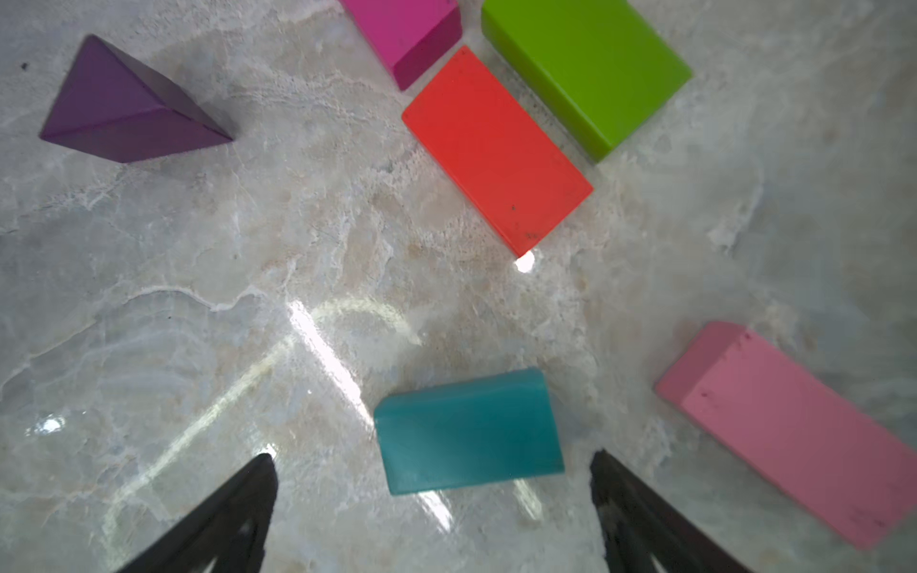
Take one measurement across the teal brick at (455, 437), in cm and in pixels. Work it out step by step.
True size ≈ 6.1 cm
Edge pixels: (381, 452), (554, 419)
Size in the image = √((554 - 381)² + (452 - 419)²) = 176 px
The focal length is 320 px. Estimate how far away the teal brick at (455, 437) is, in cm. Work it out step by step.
Distance = focal length × true size / size in the image = 320 × 6.1 / 176 = 11.1 cm
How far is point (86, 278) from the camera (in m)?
0.152
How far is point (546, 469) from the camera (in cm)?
10.6
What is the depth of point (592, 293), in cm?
11.5
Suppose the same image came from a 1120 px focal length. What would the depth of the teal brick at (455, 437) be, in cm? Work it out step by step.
Distance = focal length × true size / size in the image = 1120 × 6.1 / 176 = 38.8 cm
